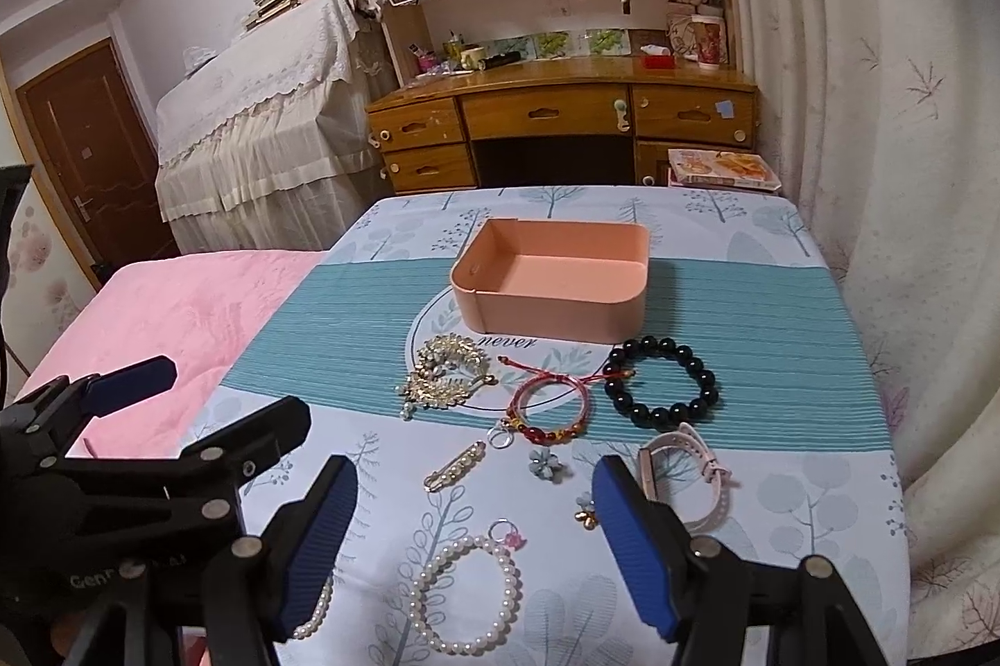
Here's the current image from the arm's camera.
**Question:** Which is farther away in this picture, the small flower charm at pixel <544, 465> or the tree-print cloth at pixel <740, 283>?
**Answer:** Farther: the tree-print cloth

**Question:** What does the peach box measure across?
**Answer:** 7.6 inches

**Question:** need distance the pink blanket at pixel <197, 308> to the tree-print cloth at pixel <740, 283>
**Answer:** ~42.9 inches

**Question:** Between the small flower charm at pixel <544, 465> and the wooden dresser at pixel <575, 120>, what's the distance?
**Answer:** It's about 41.6 inches.

